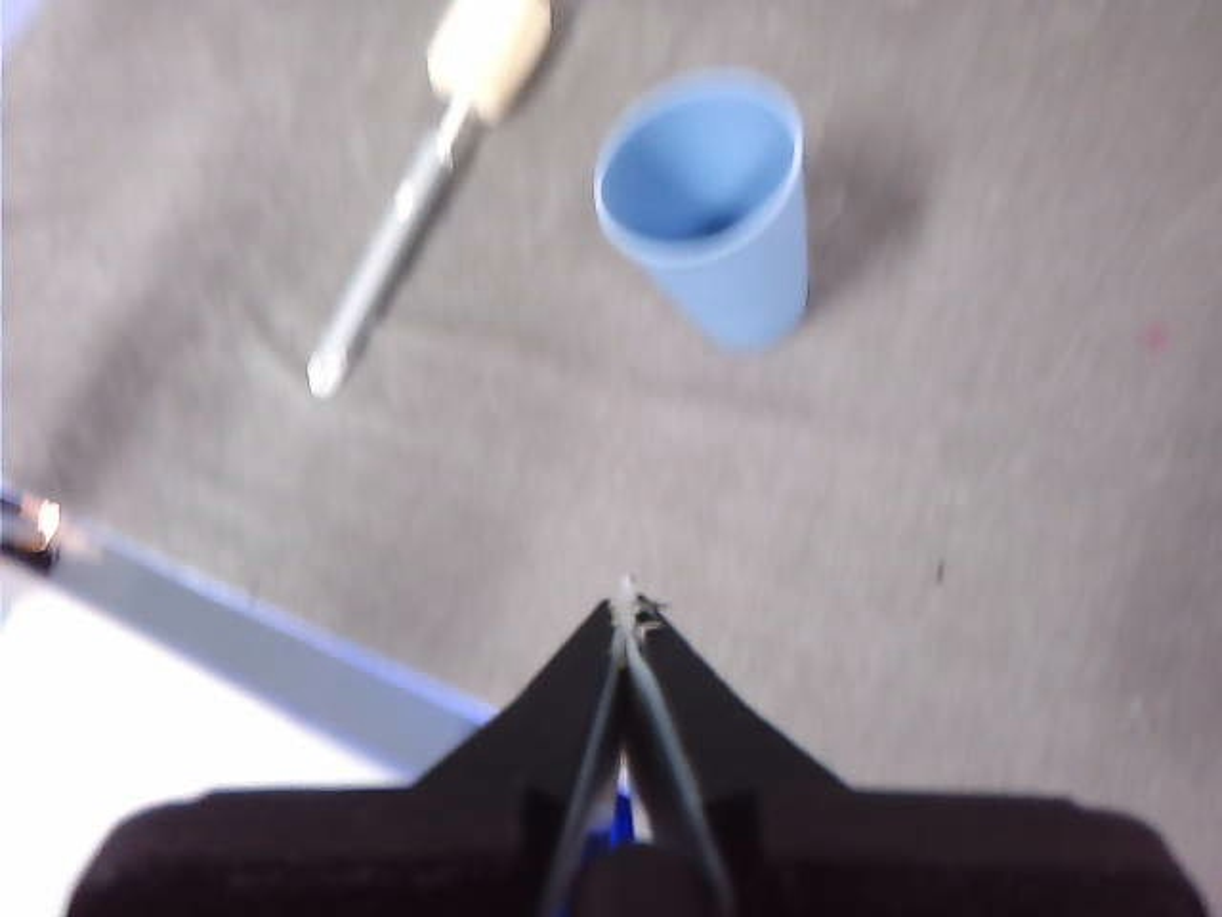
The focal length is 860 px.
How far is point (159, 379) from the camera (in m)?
0.54
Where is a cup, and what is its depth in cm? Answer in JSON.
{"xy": [697, 180], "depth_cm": 38.7}
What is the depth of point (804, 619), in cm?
36.6
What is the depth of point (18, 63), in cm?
73.1
